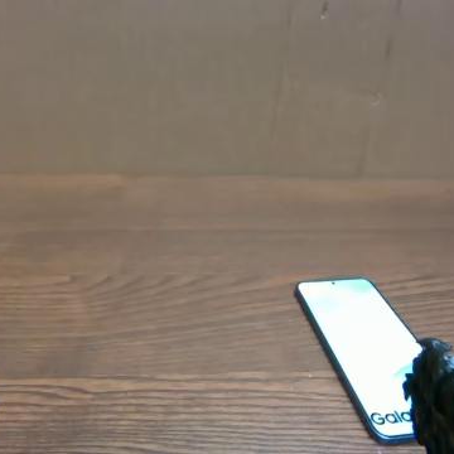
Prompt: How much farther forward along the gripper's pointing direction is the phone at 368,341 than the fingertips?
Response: Roughly 182mm.

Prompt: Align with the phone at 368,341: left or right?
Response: Right.

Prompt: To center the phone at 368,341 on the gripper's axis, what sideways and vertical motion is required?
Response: Right: 144mm; down: 152mm.

